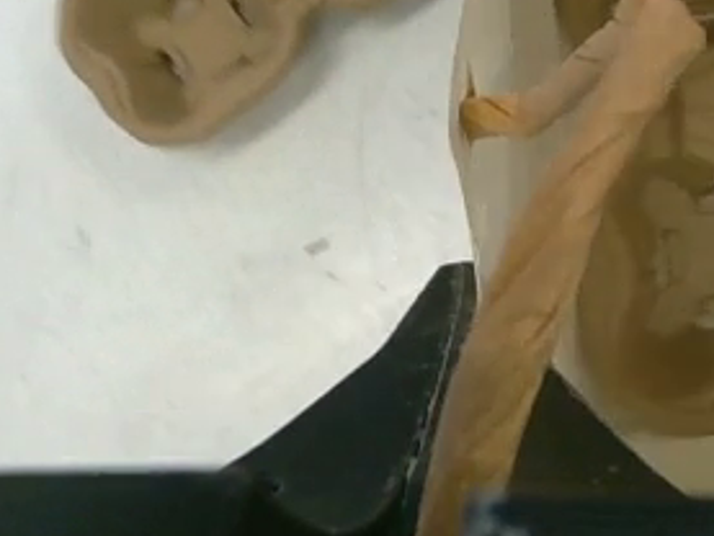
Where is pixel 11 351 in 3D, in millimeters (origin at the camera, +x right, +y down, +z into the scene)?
(-177, 42, 565)

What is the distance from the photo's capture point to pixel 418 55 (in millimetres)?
518

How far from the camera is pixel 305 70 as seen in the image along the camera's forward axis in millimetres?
531

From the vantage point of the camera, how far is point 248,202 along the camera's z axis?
0.538 metres

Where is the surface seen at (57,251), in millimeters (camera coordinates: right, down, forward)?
(-154, -10, 560)

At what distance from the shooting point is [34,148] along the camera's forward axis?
1.849 feet

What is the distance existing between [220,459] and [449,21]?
0.252 meters

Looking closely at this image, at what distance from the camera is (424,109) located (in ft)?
1.697

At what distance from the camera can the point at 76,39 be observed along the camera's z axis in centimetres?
50.0

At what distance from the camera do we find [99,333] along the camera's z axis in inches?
21.85

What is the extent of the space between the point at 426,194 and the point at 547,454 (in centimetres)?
43.7

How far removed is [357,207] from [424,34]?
9.5 cm

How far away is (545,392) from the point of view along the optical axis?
0.097 m

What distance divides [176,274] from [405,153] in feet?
0.441

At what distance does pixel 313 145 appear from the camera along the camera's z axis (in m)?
0.530

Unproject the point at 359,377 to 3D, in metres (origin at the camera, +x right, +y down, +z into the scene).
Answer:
(0.001, 0.011, 0.103)

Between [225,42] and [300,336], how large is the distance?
6.08 inches
